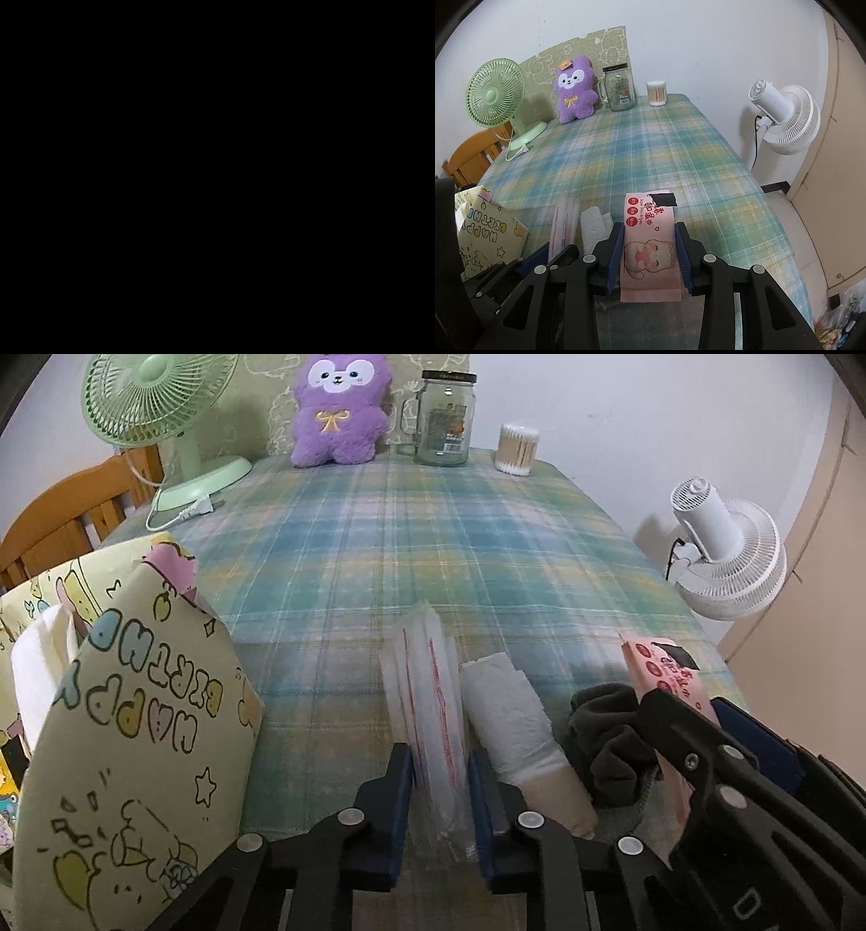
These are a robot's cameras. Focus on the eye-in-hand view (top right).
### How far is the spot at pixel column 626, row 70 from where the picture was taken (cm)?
Close to 37.7 cm.

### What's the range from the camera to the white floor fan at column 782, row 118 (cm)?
Its depth is about 39.1 cm.

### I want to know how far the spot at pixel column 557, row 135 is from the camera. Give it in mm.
The spot at pixel column 557, row 135 sits about 404 mm away.

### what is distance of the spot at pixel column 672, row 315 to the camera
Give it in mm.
Roughly 111 mm.

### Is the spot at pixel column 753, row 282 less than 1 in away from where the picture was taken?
no

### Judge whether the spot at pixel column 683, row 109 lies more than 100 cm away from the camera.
no

